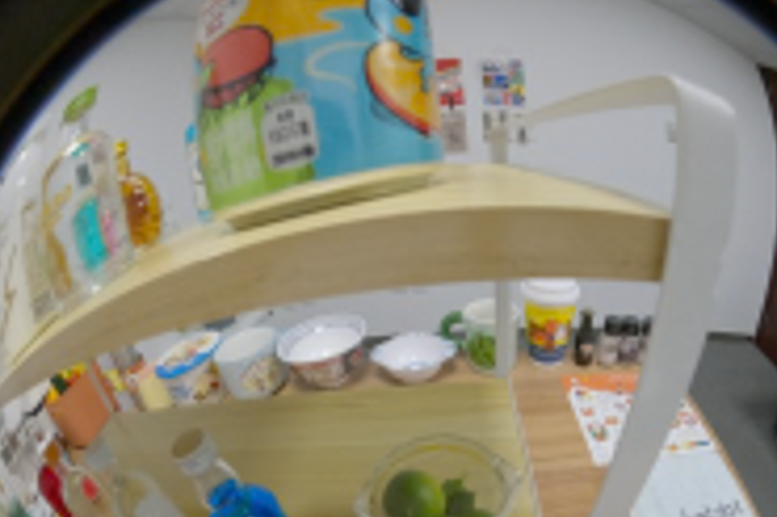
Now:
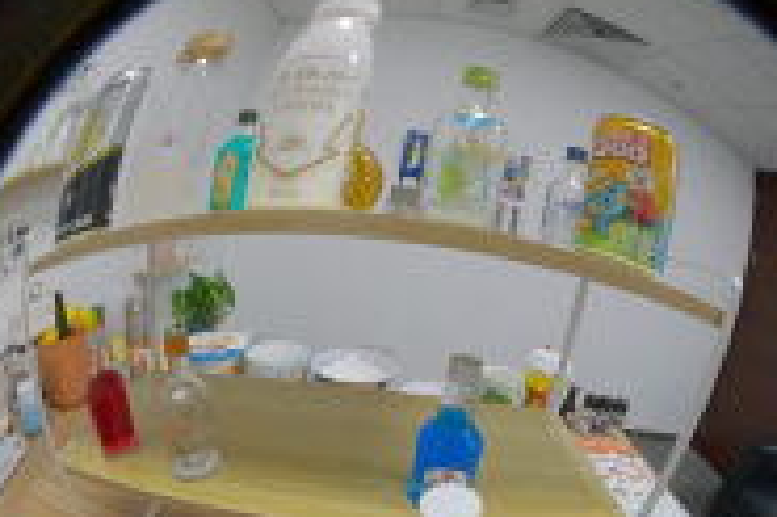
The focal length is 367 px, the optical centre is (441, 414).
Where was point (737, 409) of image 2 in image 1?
out of view
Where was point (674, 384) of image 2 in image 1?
[730, 280]
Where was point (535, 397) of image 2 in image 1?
[538, 332]
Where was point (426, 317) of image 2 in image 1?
hidden
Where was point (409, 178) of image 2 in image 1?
hidden
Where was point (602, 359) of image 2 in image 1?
hidden
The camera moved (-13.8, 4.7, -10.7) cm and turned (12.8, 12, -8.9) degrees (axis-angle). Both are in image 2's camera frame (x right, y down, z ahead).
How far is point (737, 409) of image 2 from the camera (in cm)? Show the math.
Same point in image 1: out of view, so can't triangulate
Depth ≈ 205.8 cm
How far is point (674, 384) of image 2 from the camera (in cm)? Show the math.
Same point in image 1: (730, 280)
Lens distortion: too large to triangulate
Depth ≈ 234.9 cm
